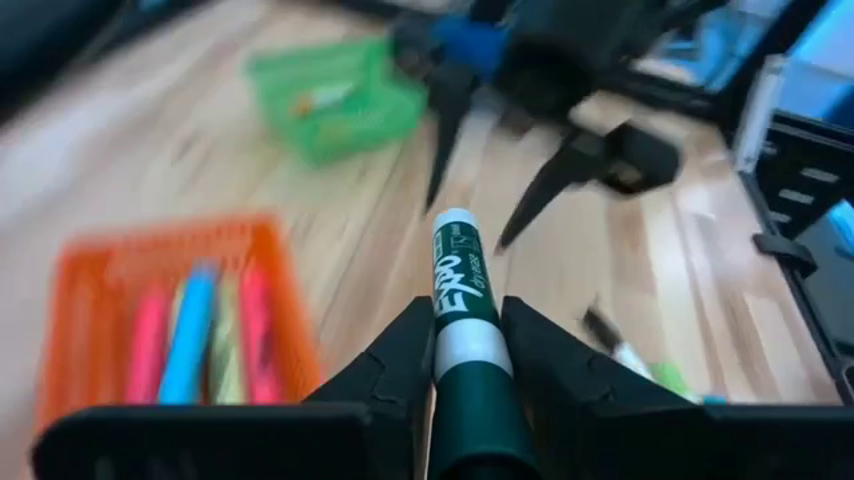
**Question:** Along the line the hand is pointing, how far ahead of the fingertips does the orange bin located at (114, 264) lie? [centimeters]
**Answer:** About 12.9 centimetres

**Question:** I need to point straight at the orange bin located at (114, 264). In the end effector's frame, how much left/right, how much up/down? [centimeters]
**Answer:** Left 19.1 centimetres / down 3.9 centimetres

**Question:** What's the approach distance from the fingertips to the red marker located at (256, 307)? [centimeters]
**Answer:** About 14.0 centimetres

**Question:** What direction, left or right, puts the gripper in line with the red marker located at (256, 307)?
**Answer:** Left

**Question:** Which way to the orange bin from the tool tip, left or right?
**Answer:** Left

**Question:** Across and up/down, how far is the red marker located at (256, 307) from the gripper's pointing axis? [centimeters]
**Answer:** Left 11.7 centimetres / down 7.2 centimetres

